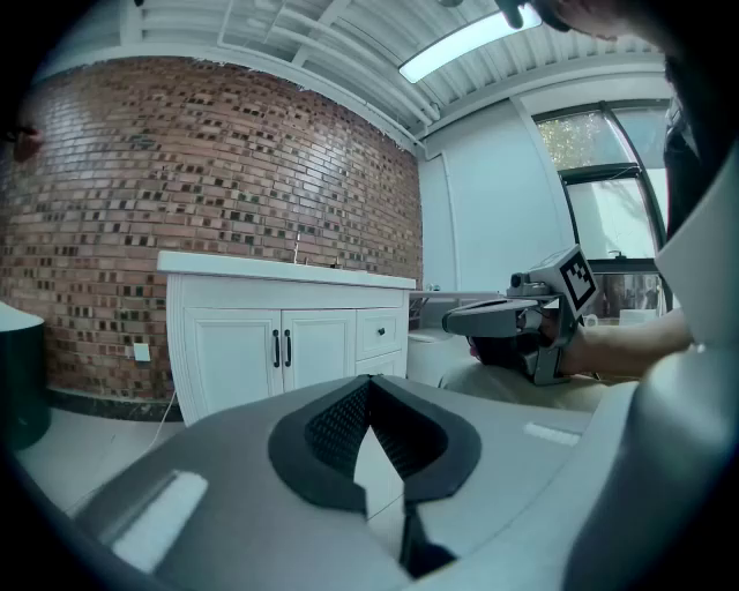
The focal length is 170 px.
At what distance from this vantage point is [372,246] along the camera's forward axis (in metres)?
1.384

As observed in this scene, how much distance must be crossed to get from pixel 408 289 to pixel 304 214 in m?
0.790

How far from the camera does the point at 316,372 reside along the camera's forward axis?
0.591 m

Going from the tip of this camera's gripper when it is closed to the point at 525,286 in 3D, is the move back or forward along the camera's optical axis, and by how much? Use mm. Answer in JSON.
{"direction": "forward", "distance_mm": 68}

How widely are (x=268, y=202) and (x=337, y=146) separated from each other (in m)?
0.791

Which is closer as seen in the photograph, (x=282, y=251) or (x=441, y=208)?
(x=282, y=251)

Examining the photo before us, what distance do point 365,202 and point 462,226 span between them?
954 mm

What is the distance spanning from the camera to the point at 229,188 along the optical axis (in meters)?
0.709

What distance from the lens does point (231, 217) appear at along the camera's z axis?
0.738m

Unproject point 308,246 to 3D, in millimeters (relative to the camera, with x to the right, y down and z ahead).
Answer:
(-380, -295, 1041)

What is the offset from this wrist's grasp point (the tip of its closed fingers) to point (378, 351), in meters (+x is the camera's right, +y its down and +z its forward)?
(0.032, 0.214, 0.664)

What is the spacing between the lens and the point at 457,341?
1.010 m

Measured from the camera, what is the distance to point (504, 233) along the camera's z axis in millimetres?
1245

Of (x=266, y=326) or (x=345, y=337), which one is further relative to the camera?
(x=345, y=337)

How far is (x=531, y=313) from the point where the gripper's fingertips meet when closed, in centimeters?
16.5

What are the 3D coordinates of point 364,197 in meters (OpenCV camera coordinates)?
(-0.043, -0.787, 1.328)

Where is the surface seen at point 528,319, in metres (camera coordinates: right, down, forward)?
(0.163, 0.027, 0.142)

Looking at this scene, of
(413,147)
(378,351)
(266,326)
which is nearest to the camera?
(266,326)

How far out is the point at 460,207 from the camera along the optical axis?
151.8 centimetres

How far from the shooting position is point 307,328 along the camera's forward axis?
0.577 metres

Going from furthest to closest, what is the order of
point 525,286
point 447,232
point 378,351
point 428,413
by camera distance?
point 447,232 → point 378,351 → point 525,286 → point 428,413

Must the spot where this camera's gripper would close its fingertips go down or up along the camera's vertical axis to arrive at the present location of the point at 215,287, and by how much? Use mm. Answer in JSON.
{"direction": "up", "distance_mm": 68}

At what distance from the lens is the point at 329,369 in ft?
2.045

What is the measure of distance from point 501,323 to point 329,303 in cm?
55.4

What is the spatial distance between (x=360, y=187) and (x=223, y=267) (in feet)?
4.159

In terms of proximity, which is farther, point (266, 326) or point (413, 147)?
point (413, 147)

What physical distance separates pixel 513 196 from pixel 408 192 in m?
1.045
